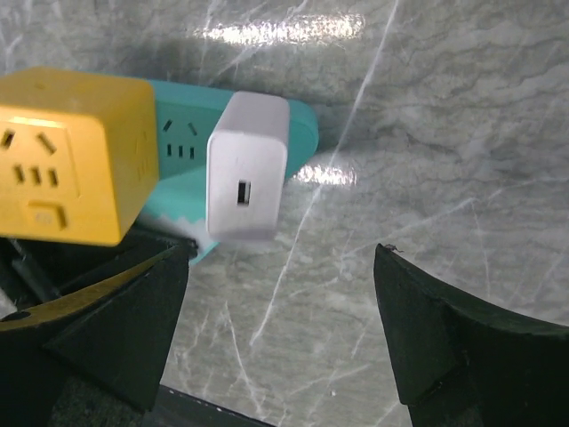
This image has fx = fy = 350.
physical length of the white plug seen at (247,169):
0.07 m
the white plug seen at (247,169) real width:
0.03 m
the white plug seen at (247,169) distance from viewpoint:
0.14 m
